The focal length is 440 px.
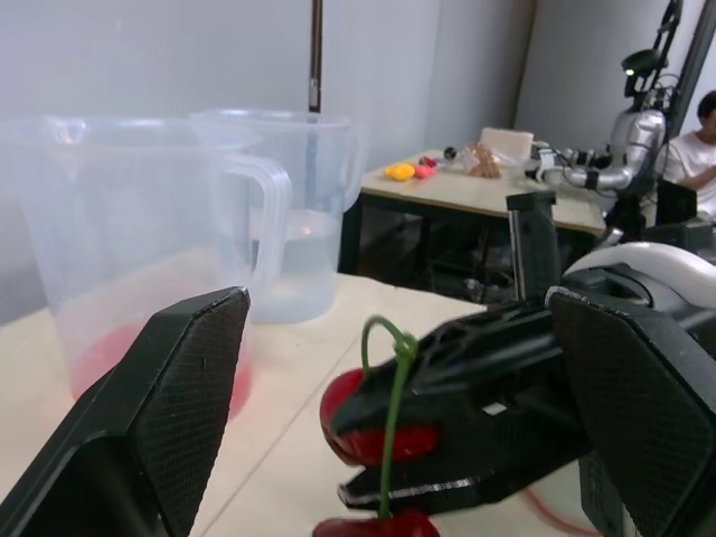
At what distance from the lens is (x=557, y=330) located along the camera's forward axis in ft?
0.300

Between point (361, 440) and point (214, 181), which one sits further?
point (214, 181)

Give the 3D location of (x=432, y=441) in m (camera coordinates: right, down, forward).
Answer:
(0.016, 0.038, 0.097)

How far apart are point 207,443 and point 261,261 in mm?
290

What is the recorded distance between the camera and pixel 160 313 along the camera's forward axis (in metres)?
0.077

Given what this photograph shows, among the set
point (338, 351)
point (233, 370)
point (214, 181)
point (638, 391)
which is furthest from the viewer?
point (338, 351)

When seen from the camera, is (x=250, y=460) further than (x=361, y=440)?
Yes

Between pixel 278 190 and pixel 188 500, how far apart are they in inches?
11.05

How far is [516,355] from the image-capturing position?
0.319 feet

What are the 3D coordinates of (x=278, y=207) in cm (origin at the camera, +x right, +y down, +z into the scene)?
(-6.3, -4.8, 33.8)

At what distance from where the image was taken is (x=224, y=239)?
0.338 meters

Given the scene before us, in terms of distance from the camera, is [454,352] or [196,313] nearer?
[196,313]

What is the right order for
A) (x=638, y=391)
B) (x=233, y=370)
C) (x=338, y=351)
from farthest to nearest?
(x=338, y=351)
(x=233, y=370)
(x=638, y=391)

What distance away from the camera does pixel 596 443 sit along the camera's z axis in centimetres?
8.1

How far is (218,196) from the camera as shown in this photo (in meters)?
0.322

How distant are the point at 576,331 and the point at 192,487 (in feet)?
0.249

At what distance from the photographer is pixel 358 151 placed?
62.4 centimetres

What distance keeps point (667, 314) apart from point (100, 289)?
1.126 ft

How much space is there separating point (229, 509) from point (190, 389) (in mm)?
315

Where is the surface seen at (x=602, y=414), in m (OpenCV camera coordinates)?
(0.044, 0.026, 0.080)

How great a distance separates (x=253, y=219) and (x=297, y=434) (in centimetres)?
20.2

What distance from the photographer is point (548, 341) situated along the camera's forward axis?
10.2 cm

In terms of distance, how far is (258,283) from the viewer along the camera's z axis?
368 mm
